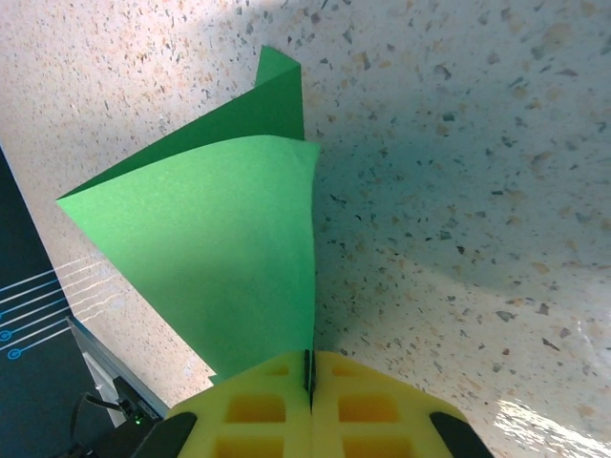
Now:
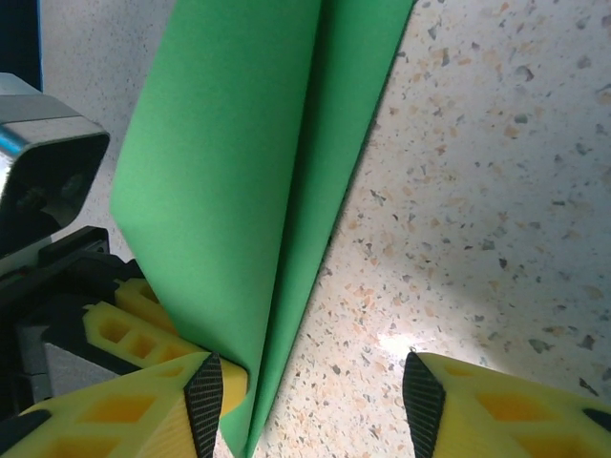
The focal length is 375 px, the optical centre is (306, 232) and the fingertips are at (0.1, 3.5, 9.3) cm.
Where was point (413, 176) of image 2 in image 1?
[365, 179]
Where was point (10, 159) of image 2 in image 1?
out of view
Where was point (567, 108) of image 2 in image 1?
[487, 103]
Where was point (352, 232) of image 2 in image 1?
[325, 234]
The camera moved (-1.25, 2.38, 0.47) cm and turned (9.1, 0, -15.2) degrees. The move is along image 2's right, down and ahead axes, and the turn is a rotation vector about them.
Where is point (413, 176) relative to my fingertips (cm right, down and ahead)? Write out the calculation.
Same point in image 1: (365, 179)
Lens distortion: small
Without the rotation = (365, 179) rotated by (-9.1, 0, 15.2) degrees = (369, 255)
Shift in y = 255 - 176 = 79 px
Pixels from centre = 255 - 232 = 23 px
Depth = (focal length · move down - pixels from centre · move ahead) / shift = (375 · 2.38 - 23 · 0.47) / 79 = (892.5 - 10.81) / 79 = 881.69 / 79 = 11.2 cm
Right of the camera = (x - centre x) · depth / focal length = (413 - 306) · 11.2 / 375 = 3.2 cm
Down from the camera = (y - centre y) · depth / focal length = (176 - 232) · 11.2 / 375 = -1.7 cm
Offset = (right, down, depth) - fingertips = (3.2, -1.7, 11.2) - (0.1, 3.5, 9.3) = (3.1, -5.2, 1.9) cm
Between the fingers? no
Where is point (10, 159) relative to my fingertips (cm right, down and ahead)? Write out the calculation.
Same point in image 1: out of view, so can't triangulate
Depth ≈ 9.7 cm
Right of the camera = (x - centre x) · depth / focal length = (10 - 306) · 9.7 / 375 = -7.7 cm
Down from the camera = (y - centre y) · depth / focal length = (159 - 232) · 9.7 / 375 = -1.9 cm
Offset = (right, down, depth) - fingertips = (-7.7, -1.9, 9.7) - (0.1, 3.5, 9.3) = (-7.8, -5.4, 0.4) cm
Between the fingers? no
